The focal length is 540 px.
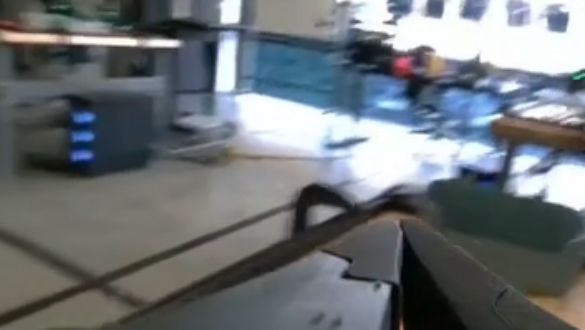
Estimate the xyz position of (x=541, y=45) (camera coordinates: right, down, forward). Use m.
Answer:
(1.835, -0.881, 3.771)

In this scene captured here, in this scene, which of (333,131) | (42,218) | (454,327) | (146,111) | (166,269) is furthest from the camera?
(333,131)

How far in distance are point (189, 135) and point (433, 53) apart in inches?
78.75

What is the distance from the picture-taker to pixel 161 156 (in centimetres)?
405.2

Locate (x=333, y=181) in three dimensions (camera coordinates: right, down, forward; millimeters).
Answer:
(304, 117, 3831)

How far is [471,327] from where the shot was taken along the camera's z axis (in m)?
0.062

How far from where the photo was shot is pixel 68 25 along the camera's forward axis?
344.1cm

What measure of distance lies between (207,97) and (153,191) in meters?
1.514

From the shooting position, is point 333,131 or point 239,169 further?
point 333,131

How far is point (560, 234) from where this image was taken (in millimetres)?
661

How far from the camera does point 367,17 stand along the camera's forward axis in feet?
14.205

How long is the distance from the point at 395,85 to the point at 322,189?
366.4 cm

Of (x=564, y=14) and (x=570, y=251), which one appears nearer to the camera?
(x=570, y=251)

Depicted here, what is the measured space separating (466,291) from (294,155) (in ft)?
14.349

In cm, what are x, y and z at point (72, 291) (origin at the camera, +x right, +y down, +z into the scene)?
(-84.1, 48.4, 216.6)

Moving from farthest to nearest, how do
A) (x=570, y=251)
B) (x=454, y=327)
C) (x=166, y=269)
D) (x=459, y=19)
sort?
(x=459, y=19)
(x=166, y=269)
(x=570, y=251)
(x=454, y=327)

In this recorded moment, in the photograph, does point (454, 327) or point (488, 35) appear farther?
point (488, 35)

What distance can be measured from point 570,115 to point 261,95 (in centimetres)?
316.9

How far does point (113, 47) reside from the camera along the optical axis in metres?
3.905

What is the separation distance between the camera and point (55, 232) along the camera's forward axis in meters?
2.660

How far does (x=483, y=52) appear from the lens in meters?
3.972

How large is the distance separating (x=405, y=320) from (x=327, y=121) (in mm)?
4519

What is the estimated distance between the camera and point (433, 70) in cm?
406.5
